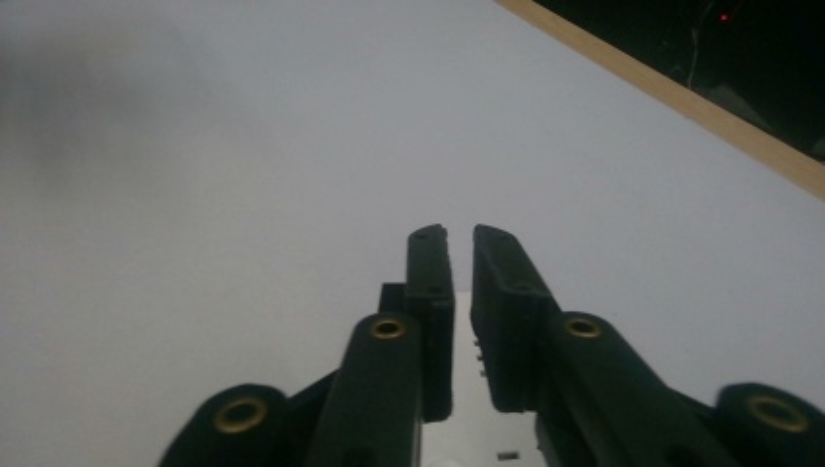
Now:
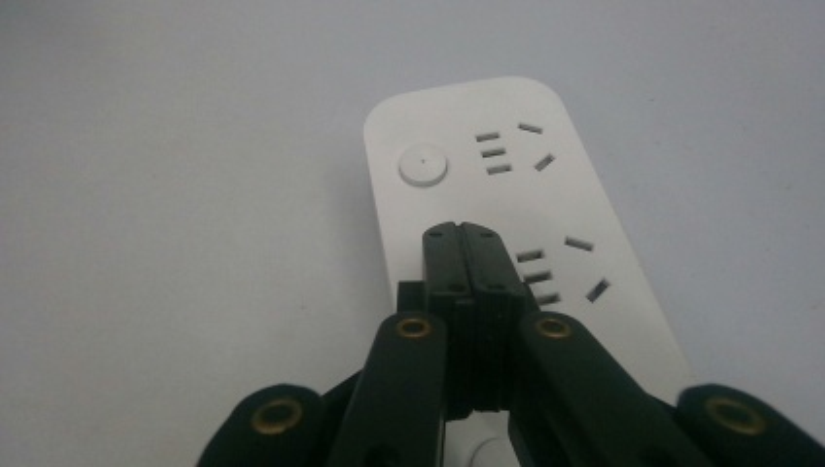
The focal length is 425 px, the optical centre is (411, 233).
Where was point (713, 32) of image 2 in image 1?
[664, 259]
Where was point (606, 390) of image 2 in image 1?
on the gripper
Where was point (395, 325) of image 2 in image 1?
on the gripper
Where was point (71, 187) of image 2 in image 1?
[126, 322]
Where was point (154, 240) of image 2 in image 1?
[189, 383]
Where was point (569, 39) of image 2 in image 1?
[552, 249]
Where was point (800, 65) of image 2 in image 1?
[730, 298]
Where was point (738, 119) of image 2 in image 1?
[683, 339]
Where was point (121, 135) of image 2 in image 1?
[177, 279]
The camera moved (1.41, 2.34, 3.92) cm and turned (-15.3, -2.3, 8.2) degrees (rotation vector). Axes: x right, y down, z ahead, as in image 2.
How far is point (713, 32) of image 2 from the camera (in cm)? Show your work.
Match in image 1: (664, 259)
Lens distortion: small
Corrected for the turn = (664, 259) rotated by (15.3, 2.3, -8.2) degrees = (689, 103)
Parallax in y = 103 − 32 = 71 px
Pixels from centre = 103 − 233 = -130 px
Depth = (focal length × move down − pixels from centre × move ahead) ÷ parallax = (425 × 2.34 − (-130) × 3.92) ÷ 71 = (994.5 − (-509.6)) ÷ 71 = 1504.1 ÷ 71 = 21.2 cm
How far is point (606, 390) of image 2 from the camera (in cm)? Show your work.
Match in image 1: it moves with the camera, so can't triangulate
Depth by eye ≈ 5.5 cm
